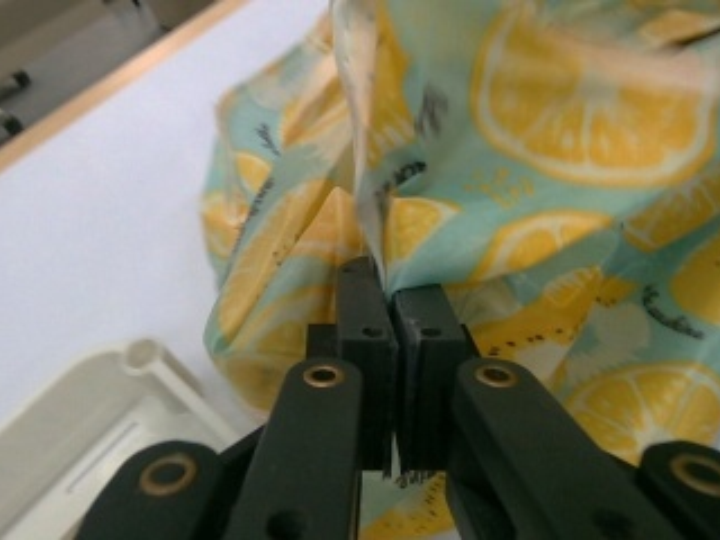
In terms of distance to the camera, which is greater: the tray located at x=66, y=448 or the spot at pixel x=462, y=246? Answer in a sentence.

Of the two, the tray located at x=66, y=448 and the spot at pixel x=462, y=246, the farther is the tray located at x=66, y=448.

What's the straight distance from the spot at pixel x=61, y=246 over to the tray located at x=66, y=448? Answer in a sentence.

A straight line from the spot at pixel x=61, y=246 to the tray located at x=66, y=448 would be 13.7 centimeters long.

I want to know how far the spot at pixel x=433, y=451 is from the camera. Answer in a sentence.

The z-distance from the camera to the spot at pixel x=433, y=451 is 8.2 centimeters.

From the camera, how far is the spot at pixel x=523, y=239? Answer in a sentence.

The camera sees the spot at pixel x=523, y=239 at a depth of 10.1 centimeters.

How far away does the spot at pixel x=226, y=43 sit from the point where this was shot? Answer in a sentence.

The camera sees the spot at pixel x=226, y=43 at a depth of 38.6 centimeters.

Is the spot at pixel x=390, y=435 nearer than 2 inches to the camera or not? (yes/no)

No.

